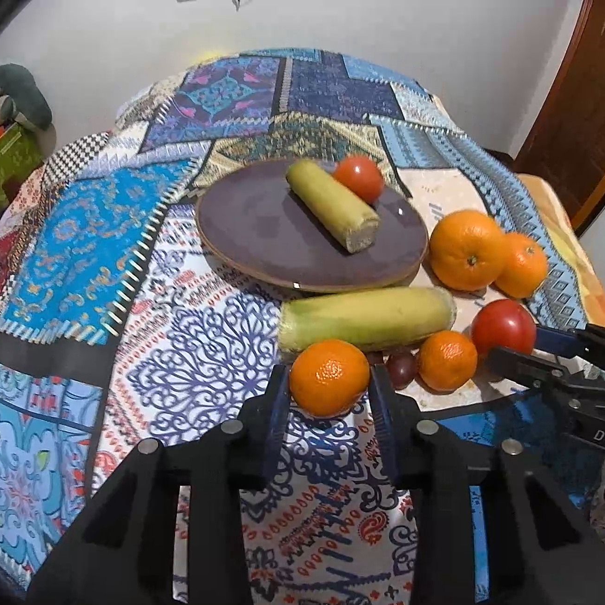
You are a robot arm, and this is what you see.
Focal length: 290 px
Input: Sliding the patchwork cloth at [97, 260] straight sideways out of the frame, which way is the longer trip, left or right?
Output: right
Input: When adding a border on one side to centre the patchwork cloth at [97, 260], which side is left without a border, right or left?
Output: right
